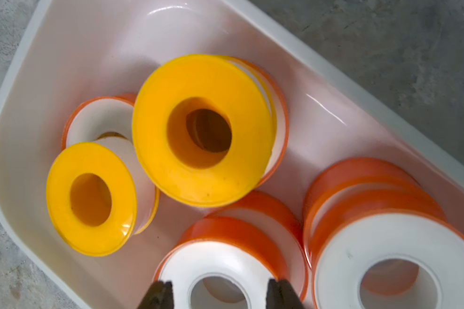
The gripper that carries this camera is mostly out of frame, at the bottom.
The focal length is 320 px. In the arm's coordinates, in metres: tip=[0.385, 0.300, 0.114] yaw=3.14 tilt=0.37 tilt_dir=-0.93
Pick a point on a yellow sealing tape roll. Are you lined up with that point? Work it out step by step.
Yellow sealing tape roll: pixel (205, 170)
Where the gripper would land: (253, 173)
Gap right in the image ~ -0.013 m
Gap up in the image ~ 0.023 m
Image right, in the arm's axes = (cos(yaw), sin(yaw)) = (cos(3.14), sin(3.14)) = (-1.000, 0.002)
Image up, in the arm's axes = (-sin(yaw), cos(yaw)) = (-0.002, -1.000)
Move = gap right * image right + gap up * image up = -0.013 * (-1.000, 0.002) + 0.023 * (-0.002, -1.000) = (0.013, -0.023) m
Goal = tip + move = (0.385, 0.300) + (0.013, -0.023) = (0.398, 0.277) m
Length of the move = sqrt(0.013**2 + (-0.023)**2) = 0.026 m
Lined up (within 0.02 m)? 0.026 >= 0.02, so no
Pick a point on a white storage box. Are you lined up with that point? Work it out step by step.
White storage box: pixel (133, 8)
Where the gripper would land: (253, 173)
Gap right in the image ~ -0.072 m
Gap up in the image ~ 0.094 m
Image right, in the arm's axes = (cos(yaw), sin(yaw)) = (cos(3.14), sin(3.14)) = (-1.000, 0.002)
Image up, in the arm's axes = (-sin(yaw), cos(yaw)) = (-0.002, -1.000)
Move = gap right * image right + gap up * image up = -0.072 * (-1.000, 0.002) + 0.094 * (-0.002, -1.000) = (0.072, -0.094) m
Goal = tip + move = (0.385, 0.300) + (0.072, -0.094) = (0.457, 0.206) m
Length of the move = sqrt(0.072**2 + (-0.094)**2) = 0.118 m
Lined up (within 0.02 m)? 0.118 >= 0.02, so no
